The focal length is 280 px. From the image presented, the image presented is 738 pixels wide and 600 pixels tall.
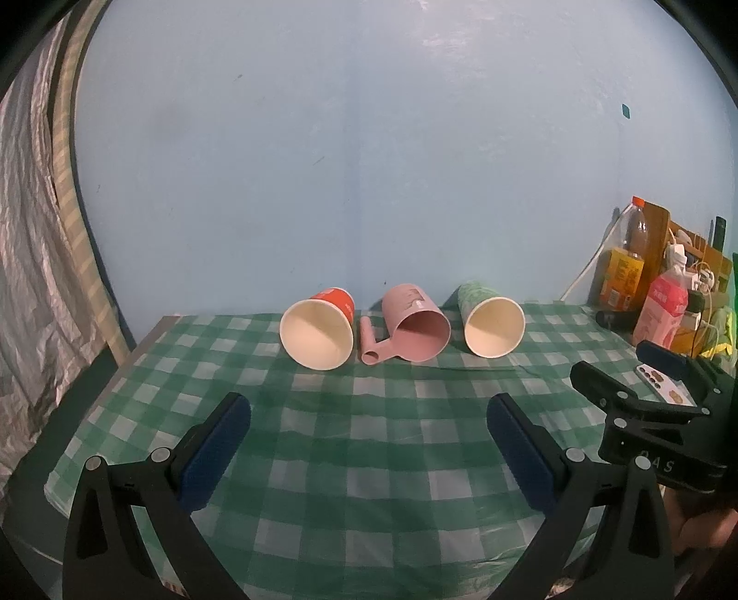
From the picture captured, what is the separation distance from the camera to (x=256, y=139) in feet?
1.087

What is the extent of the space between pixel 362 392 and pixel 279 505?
155 millimetres

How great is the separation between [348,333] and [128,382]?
316 millimetres

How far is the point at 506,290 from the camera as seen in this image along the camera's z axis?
477mm

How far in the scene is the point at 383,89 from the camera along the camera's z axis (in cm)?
31.0

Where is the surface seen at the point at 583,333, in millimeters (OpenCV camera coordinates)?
(394, 40, 405)

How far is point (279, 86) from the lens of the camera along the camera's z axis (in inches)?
11.60

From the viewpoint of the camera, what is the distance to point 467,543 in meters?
0.150

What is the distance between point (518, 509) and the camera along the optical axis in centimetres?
16.9

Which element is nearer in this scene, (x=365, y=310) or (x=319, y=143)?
(x=319, y=143)

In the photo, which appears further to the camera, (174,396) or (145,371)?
(145,371)

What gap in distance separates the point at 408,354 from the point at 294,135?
34.1 cm

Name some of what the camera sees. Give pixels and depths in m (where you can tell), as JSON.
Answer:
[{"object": "handle", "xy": [368, 335], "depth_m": 0.370}, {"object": "pink bottle", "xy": [660, 314]}, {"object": "red paper cup", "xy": [318, 330], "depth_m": 0.360}, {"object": "green-and-white checked tablecloth", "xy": [369, 462], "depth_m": 0.224}, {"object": "green paper cup", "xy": [491, 326], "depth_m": 0.396}]

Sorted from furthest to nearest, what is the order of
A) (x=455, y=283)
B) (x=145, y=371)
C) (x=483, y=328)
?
(x=455, y=283)
(x=483, y=328)
(x=145, y=371)

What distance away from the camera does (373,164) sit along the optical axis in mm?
366

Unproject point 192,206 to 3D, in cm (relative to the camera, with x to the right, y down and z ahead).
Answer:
(-27.5, -16.6, 36.5)

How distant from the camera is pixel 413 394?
0.303 metres

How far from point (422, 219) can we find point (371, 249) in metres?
0.089
